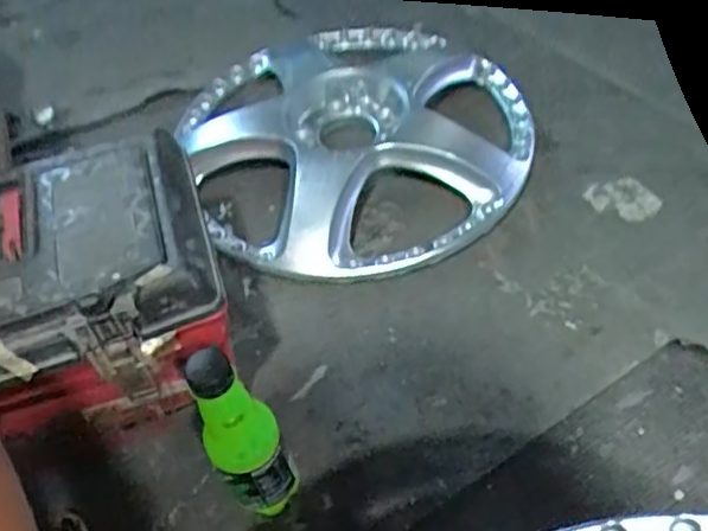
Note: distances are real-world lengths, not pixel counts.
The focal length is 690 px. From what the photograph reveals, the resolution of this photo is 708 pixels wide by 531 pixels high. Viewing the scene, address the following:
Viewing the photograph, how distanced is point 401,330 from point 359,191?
167mm

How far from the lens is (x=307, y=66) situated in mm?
886

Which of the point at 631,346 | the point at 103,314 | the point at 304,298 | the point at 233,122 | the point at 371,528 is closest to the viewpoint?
the point at 103,314

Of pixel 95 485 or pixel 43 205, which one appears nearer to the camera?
pixel 43 205

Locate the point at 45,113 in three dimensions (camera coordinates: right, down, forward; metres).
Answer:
(-0.454, -0.225, 1.019)

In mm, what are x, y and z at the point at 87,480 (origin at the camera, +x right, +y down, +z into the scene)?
(-238, 192, 617)

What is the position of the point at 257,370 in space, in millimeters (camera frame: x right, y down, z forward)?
(-94, 103, 677)

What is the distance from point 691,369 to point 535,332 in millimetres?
142

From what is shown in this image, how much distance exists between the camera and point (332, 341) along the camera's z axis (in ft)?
2.265

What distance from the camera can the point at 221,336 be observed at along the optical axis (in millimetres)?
544

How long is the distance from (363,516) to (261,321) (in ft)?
0.746

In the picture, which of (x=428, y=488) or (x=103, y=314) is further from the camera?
(x=428, y=488)

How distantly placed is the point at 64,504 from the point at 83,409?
89 mm

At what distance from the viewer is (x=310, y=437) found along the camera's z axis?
2.072 ft

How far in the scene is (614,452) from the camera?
23.39 inches

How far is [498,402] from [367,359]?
5.16 inches

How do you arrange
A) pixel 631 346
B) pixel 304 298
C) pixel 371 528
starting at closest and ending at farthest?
pixel 371 528 < pixel 631 346 < pixel 304 298

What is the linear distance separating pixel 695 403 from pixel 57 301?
1.757 ft

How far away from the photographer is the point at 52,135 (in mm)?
1035

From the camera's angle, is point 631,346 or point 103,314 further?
point 631,346

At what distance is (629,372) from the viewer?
2.096 ft

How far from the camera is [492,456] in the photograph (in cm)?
60.2

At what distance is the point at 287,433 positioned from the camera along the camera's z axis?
0.636 metres
